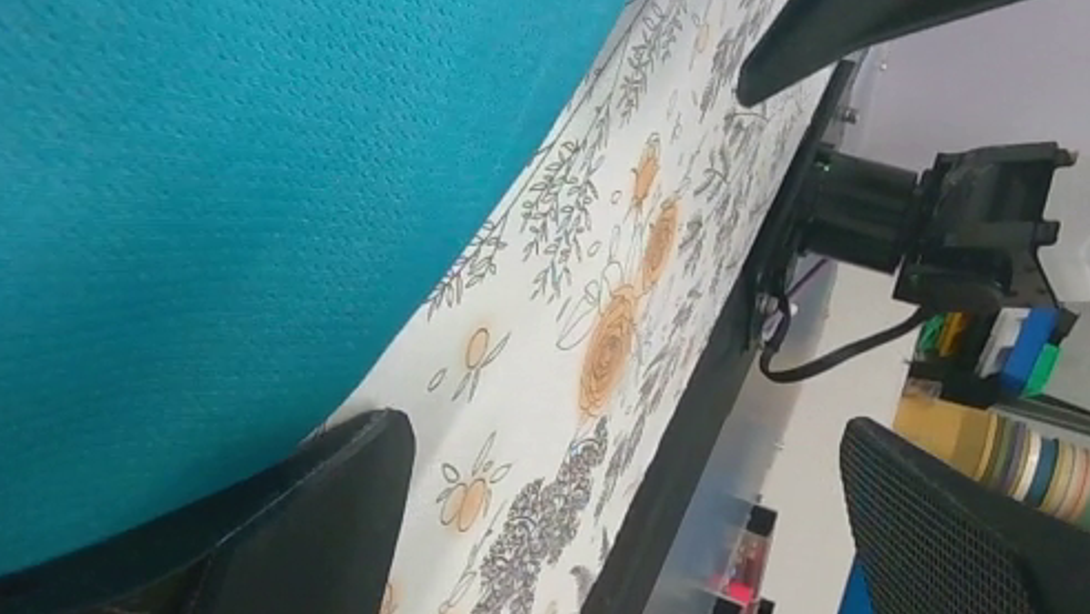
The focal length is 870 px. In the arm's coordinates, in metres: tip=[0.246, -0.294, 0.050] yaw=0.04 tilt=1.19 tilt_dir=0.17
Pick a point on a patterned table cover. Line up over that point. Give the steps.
Patterned table cover: at (541, 371)
Spot straight below the gripper: (426, 368)
Error right in the image ≈ 0.040 m
Error up in the image ≈ -0.040 m
Image right, in the arm's axes = (cos(yaw), sin(yaw)) = (cos(0.04), sin(0.04)) = (0.999, 0.040)
Image up, in the arm's axes = (-sin(yaw), cos(yaw)) = (-0.040, 0.999)
Move = error right × image right + error up × image up = 0.040 × (0.999, 0.040) + (-0.040) × (-0.040, 0.999) = (0.042, -0.038) m
Goal = tip + move = (0.246, -0.294) + (0.042, -0.038) = (0.288, -0.332) m
Length of the move = √(0.042² + (-0.038)²) = 0.057 m
Already lined up (within 0.02 m)? 0.057 ≥ 0.02, so no
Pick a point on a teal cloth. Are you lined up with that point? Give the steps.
Teal cloth: at (260, 34)
Spot straight below the gripper: (426, 368)
Error right in the image ≈ -0.028 m
Error up in the image ≈ 0.079 m
Image right, in the arm's axes = (cos(yaw), sin(yaw)) = (cos(0.04), sin(0.04)) = (0.999, 0.040)
Image up, in the arm's axes = (-sin(yaw), cos(yaw)) = (-0.040, 0.999)
Move = error right × image right + error up × image up = -0.028 × (0.999, 0.040) + 0.079 × (-0.040, 0.999) = (-0.031, 0.078) m
Goal = tip + move = (0.246, -0.294) + (-0.031, 0.078) = (0.215, -0.216) m
Length of the move = √((-0.031)² + 0.078²) = 0.084 m
Lined up (within 0.02 m)? 0.084 ≥ 0.02, so no
